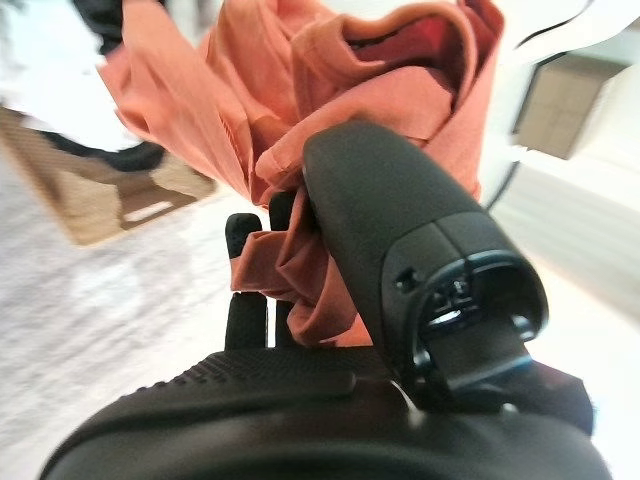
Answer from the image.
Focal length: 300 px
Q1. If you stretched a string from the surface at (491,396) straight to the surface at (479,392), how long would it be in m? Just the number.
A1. 0.002

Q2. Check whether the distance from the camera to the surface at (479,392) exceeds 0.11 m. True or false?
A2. false

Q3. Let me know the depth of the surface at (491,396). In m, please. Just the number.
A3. 0.047

